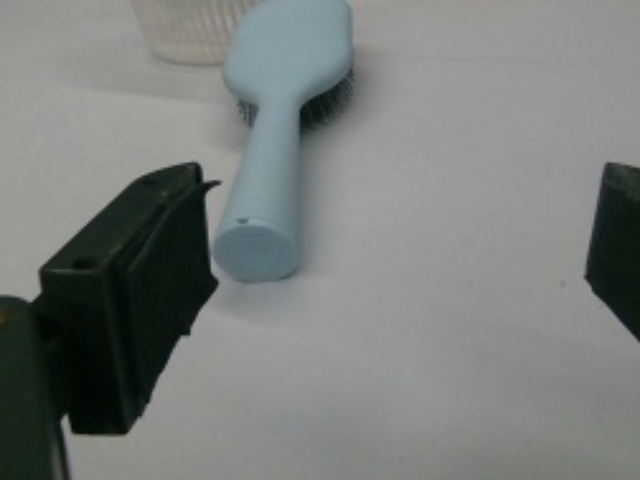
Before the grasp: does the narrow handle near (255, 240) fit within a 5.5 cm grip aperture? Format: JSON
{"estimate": true}
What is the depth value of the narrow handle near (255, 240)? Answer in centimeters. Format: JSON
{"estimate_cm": 19}
